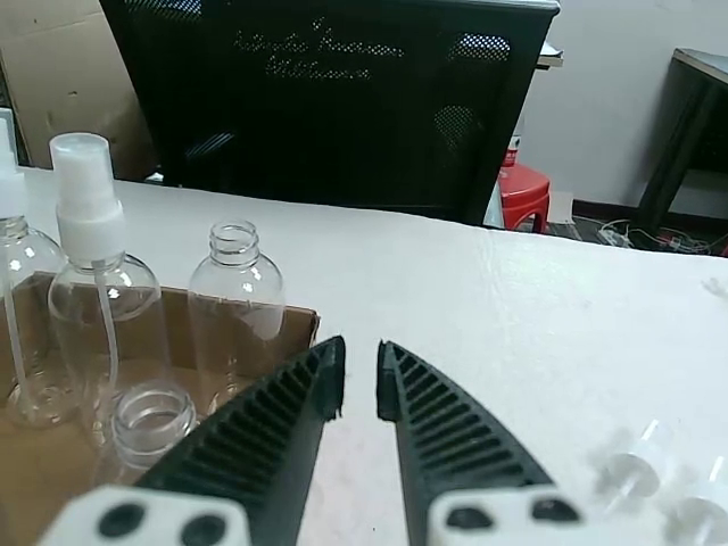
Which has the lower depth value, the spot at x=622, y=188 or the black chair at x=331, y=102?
The black chair at x=331, y=102
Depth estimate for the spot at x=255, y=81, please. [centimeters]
58.9 cm
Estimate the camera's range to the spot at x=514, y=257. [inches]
18.6 in
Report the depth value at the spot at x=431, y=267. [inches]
17.3 in
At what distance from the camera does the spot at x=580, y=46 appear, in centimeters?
201.7 cm
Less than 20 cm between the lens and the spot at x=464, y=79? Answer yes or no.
No
